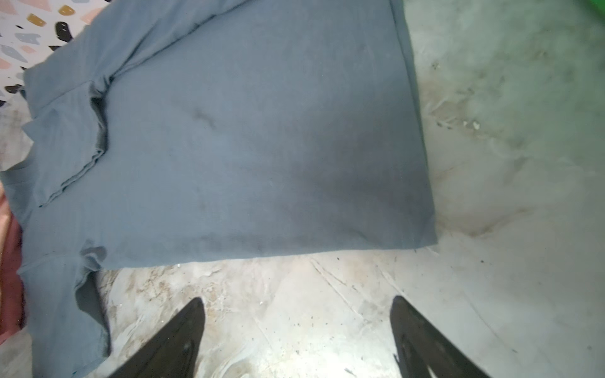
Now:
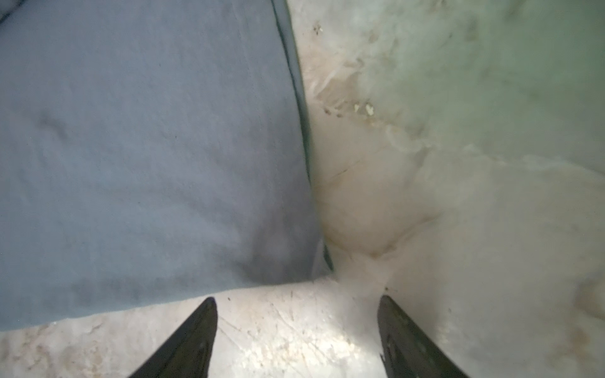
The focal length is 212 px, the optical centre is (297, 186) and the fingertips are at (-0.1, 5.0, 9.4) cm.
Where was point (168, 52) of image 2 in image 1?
[309, 73]
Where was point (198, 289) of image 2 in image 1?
[316, 246]
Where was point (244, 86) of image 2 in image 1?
[371, 101]
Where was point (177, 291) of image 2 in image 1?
[297, 247]
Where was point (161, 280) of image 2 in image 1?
[282, 238]
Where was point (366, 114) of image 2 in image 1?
[473, 129]
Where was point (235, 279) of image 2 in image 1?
[351, 241]
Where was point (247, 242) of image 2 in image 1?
[362, 214]
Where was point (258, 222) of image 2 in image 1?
[375, 200]
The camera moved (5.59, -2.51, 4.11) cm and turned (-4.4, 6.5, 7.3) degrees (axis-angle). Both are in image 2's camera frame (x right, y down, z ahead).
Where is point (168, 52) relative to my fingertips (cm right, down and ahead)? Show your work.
Match in image 1: (309, 73)
Lens distortion: small
Corrected for the turn = (309, 73) rotated by (4.4, -6.5, -7.3) degrees = (269, 52)
Parallax in x = 269 - 168 = 101 px
Pixels from centre = 269 - 297 = -28 px
Depth = (focal length * move right - pixels from centre * move ahead) / parallax = (212 * 5.59 - (-28) * 4.11) / 101 = (1185.08 - (-115.08)) / 101 = 1300.16 / 101 = 12.9 cm
Right of the camera ~ -7.8 cm
Down from the camera ~ -7.7 cm
From the fingertips = (right, down, depth) - fingertips = (-7.8, -7.7, 12.9) - (-0.1, 5.0, 9.4) = (-7.7, -12.7, 3.5) cm
If I closed now, would that point be between the fingertips? no
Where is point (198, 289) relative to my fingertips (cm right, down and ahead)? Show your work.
Match in image 1: (316, 246)
Lens distortion: small
Corrected for the turn = (316, 246) rotated by (4.4, -6.5, -7.3) degrees = (298, 227)
Parallax in x = 298 - 198 = 100 px
Pixels from centre = 298 - 297 = 1 px
Depth = (focal length * move right - pixels from centre * move ahead) / parallax = (212 * 5.59 - 1 * 4.11) / 100 = (1185.08 - 4.11) / 100 = 1180.97 / 100 = 11.8 cm
Right of the camera ~ -5.6 cm
Down from the camera ~ 5.4 cm
From the fingertips = (right, down, depth) - fingertips = (-5.6, 5.4, 11.8) - (-0.1, 5.0, 9.4) = (-5.5, 0.4, 2.4) cm
If I closed now, would that point be between the fingertips? no
